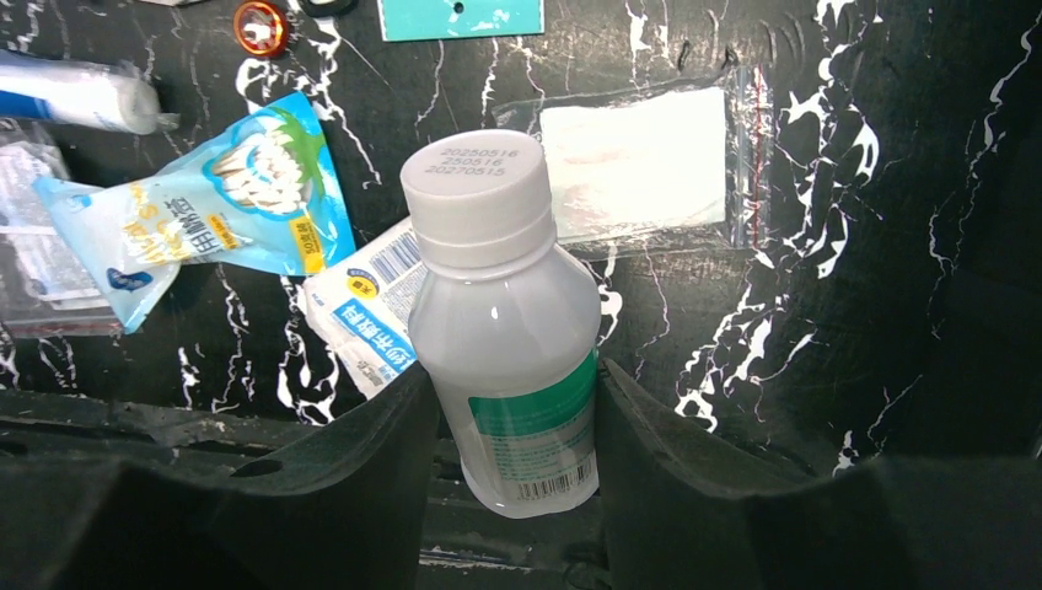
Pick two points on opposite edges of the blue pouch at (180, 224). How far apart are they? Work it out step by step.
True size: about 14.1 cm
Edges: (80, 258), (334, 173)
Apparent size = sqrt((334 - 80)^2 + (258 - 173)^2) = 268 px
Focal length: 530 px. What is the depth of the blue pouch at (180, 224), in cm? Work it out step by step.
Depth = focal length * true size / apparent size = 530 * 14.1 / 268 = 27.9 cm
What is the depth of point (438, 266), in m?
0.108
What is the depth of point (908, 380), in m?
0.297
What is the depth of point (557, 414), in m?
0.122
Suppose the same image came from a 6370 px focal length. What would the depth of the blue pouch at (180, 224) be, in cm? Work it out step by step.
Depth = focal length * true size / apparent size = 6370 * 14.1 / 268 = 335.1 cm
